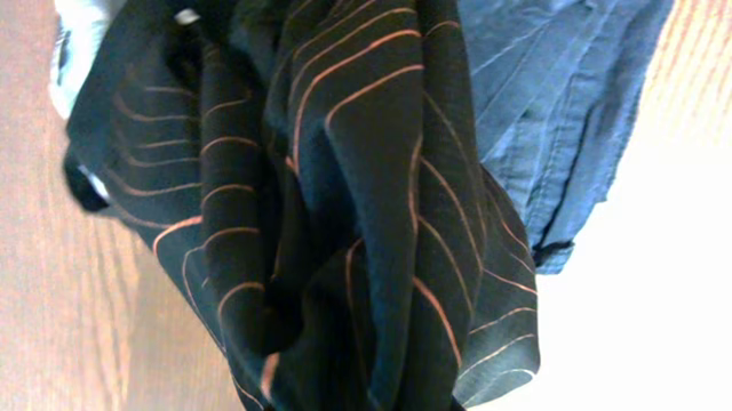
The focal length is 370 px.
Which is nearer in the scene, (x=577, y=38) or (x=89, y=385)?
(x=577, y=38)

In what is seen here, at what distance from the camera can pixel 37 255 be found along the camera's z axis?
1.180 ft

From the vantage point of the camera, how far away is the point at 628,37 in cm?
16.7

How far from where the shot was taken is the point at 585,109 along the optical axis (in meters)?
0.173

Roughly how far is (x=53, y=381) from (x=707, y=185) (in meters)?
0.564

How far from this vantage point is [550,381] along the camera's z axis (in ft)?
0.730

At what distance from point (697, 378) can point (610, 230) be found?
0.092 m

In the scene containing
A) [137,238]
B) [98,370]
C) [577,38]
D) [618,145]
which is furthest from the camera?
[98,370]

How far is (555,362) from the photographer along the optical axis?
0.718ft

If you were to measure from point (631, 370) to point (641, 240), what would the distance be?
0.076m

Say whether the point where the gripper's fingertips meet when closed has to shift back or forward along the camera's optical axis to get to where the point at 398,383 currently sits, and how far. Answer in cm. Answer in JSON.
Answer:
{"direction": "back", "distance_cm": 3.5}

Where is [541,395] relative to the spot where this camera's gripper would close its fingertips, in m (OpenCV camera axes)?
(0.110, 0.084, 0.131)

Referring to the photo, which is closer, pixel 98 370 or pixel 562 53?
pixel 562 53

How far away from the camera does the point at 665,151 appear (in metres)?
0.187

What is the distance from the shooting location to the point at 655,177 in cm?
19.0

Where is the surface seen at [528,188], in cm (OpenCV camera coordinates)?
(8.0, -0.7, 17.8)

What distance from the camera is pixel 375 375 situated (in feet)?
0.207

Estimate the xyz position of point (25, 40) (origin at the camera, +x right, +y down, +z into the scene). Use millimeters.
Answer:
(-296, -143, 323)

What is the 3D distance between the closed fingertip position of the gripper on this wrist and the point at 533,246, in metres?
0.127

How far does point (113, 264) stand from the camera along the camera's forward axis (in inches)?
12.91

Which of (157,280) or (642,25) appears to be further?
(157,280)

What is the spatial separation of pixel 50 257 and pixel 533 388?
1.409 ft

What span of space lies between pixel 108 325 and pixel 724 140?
46.6 cm

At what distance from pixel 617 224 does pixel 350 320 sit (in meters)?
0.186

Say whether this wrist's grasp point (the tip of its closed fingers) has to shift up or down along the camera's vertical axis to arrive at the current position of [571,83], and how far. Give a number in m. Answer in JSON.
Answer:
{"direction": "up", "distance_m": 0.090}

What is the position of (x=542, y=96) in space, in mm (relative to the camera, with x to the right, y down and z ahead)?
(81, -48, 166)

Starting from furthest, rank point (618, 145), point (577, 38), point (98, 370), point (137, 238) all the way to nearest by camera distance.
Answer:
point (98, 370)
point (137, 238)
point (618, 145)
point (577, 38)
